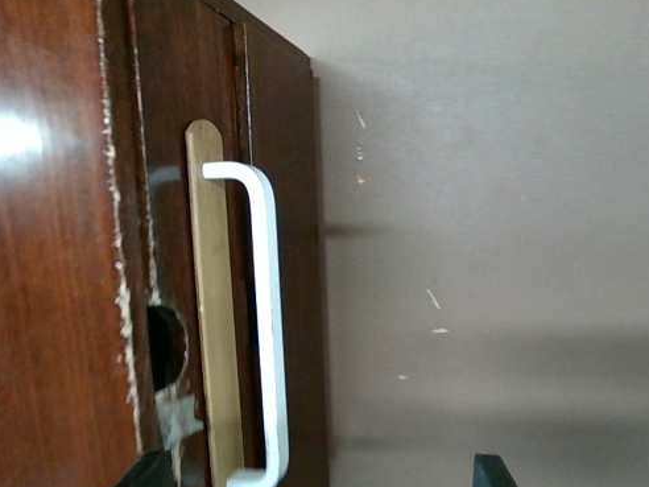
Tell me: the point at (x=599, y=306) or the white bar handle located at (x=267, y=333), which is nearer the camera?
The white bar handle located at (x=267, y=333)

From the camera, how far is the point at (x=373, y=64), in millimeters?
374 mm

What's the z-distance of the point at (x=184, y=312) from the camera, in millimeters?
233 mm

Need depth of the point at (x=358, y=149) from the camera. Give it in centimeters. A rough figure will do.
38 cm

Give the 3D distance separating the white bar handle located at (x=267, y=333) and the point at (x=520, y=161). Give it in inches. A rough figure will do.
8 in

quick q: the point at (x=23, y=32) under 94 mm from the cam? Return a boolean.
False

